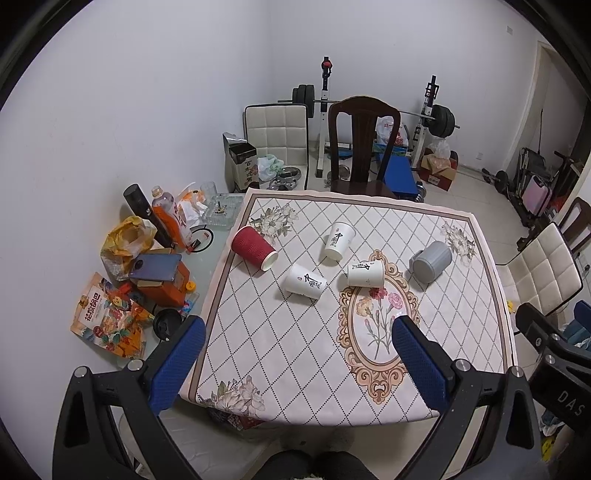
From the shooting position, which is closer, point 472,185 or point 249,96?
point 249,96

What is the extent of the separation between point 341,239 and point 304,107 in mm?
1031

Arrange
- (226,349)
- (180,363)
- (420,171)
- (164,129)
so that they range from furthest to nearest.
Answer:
1. (420,171)
2. (164,129)
3. (226,349)
4. (180,363)

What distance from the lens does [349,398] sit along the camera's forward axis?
40.1 cm

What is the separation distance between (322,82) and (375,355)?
2.241 metres

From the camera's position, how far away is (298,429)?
2.818ft

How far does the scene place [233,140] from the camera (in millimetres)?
1096

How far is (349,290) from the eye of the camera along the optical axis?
0.564 meters

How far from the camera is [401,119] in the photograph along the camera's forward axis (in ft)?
6.313

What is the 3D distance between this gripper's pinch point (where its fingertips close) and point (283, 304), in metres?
0.430

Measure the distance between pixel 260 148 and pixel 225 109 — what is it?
42.1 cm

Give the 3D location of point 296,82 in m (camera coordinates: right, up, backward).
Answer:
(0.000, 1.611, -1.756)

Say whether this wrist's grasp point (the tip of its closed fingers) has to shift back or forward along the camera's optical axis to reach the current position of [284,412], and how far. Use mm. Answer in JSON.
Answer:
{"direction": "forward", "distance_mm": 258}

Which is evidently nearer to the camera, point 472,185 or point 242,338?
point 242,338

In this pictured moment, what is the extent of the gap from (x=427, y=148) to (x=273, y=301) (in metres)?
2.271

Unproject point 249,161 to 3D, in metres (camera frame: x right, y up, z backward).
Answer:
(-0.247, 0.469, -1.124)

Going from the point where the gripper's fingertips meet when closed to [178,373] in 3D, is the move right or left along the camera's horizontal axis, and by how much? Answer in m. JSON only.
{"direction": "left", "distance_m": 0.053}

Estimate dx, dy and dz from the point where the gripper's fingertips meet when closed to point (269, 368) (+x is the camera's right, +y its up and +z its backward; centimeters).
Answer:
(-6.0, -22.8, -32.2)

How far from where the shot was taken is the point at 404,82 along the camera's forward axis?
5.165 ft

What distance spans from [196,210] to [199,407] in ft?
2.310

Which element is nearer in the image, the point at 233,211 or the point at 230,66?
the point at 233,211

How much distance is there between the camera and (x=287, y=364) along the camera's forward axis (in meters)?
0.457

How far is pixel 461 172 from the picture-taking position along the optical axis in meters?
2.188

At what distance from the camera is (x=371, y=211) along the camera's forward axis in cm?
73.2

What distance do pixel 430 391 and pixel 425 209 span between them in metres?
0.819

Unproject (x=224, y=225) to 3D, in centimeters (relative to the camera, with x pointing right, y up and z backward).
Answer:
(-23.6, 7.9, -72.0)

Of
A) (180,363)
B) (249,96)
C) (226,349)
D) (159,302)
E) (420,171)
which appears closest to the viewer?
(180,363)
